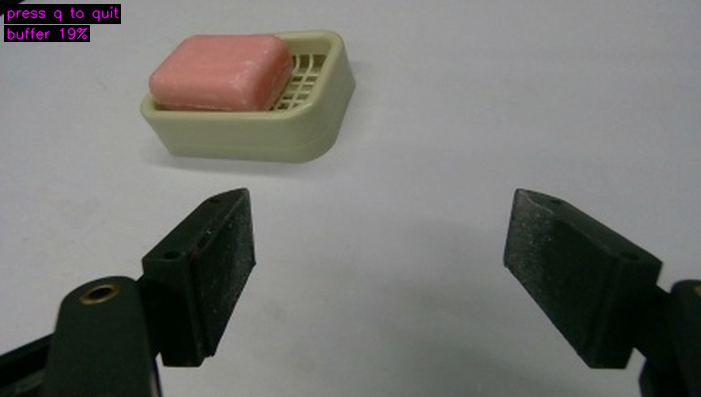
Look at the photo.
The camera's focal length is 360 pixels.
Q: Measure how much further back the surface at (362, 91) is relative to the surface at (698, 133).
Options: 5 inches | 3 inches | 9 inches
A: 3 inches
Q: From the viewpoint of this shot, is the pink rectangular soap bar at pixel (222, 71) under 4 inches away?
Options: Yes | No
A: No
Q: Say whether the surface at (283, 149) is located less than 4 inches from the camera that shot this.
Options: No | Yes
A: No
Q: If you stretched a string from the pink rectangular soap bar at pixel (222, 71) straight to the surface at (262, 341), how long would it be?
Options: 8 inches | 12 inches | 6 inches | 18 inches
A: 6 inches
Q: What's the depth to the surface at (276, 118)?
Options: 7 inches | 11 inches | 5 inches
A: 7 inches
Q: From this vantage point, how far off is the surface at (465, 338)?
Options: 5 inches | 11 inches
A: 5 inches
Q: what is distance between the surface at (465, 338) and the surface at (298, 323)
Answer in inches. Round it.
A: 3 inches
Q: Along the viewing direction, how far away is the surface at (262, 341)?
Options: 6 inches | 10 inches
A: 6 inches
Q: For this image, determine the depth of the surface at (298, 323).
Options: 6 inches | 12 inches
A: 6 inches
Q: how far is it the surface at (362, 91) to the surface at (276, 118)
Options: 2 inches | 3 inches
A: 3 inches
